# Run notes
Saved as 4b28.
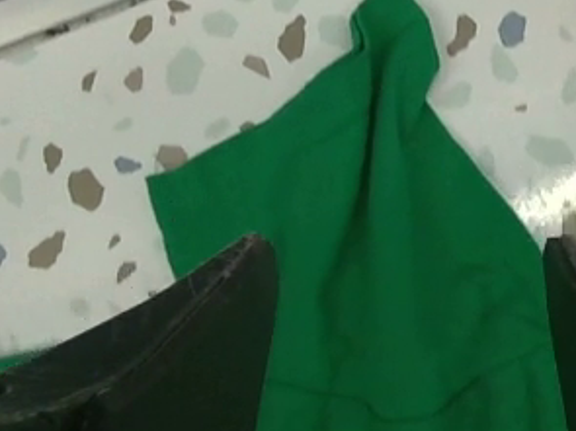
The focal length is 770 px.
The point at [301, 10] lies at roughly 34 cm from the camera.
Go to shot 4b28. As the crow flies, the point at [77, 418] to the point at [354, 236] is 26 cm.
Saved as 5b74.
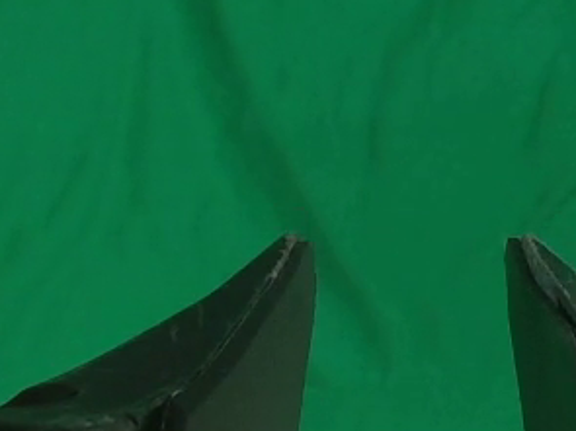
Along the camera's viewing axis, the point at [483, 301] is 31 cm out.
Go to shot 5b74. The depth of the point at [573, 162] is 29 cm.
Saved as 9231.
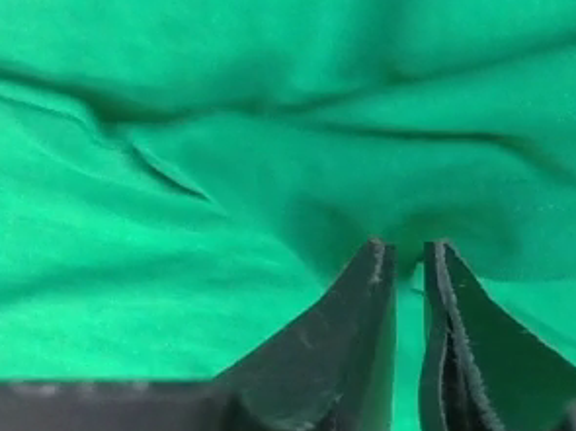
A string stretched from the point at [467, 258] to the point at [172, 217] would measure 7 cm.
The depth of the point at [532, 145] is 16 cm.
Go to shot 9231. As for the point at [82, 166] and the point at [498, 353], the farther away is the point at [82, 166].
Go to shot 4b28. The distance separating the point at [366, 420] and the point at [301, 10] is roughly 18 cm.
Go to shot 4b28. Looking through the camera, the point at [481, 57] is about 32 cm away.
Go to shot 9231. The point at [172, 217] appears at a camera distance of 19 cm.
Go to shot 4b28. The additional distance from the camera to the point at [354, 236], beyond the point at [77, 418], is 25 cm.
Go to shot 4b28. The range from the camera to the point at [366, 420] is 32 cm.
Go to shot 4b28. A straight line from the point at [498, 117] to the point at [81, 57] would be 19 cm long.
